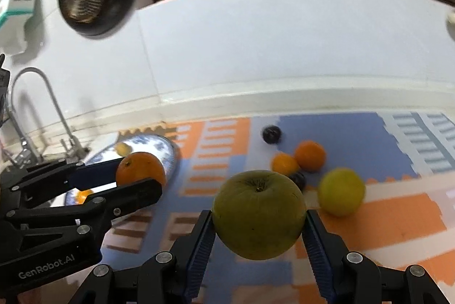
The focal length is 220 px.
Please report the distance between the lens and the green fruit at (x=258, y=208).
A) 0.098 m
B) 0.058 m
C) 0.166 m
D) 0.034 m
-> A
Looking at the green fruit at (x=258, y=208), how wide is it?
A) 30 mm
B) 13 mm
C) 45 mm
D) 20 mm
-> C
